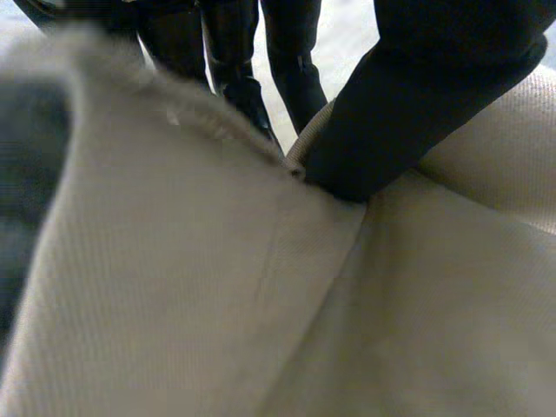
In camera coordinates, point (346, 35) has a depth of 707mm.
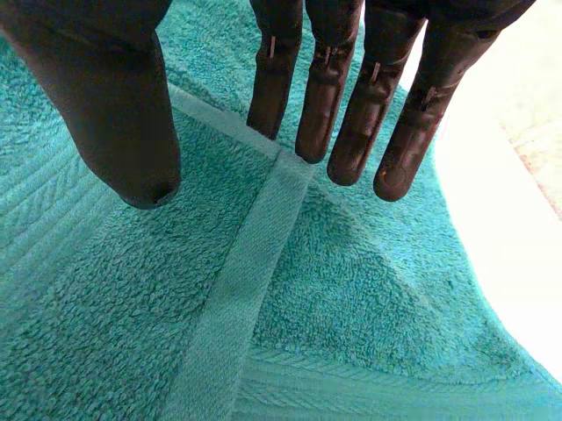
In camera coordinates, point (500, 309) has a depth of 265mm.
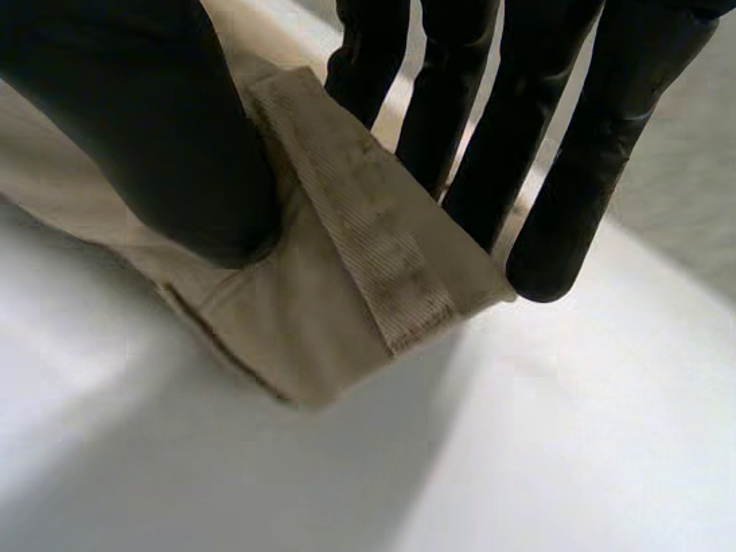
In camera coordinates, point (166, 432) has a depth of 146mm.
